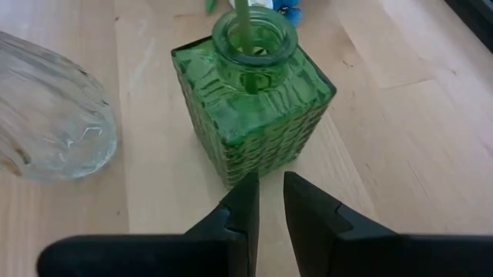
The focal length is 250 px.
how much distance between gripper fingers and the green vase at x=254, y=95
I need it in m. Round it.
0.04

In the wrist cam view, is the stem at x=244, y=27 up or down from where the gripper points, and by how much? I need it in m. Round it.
up 0.06

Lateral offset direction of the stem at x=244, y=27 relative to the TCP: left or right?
left

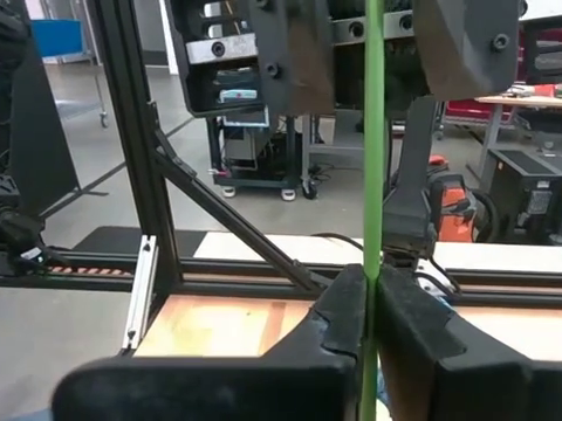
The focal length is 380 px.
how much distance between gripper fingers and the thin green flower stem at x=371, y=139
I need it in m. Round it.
0.04

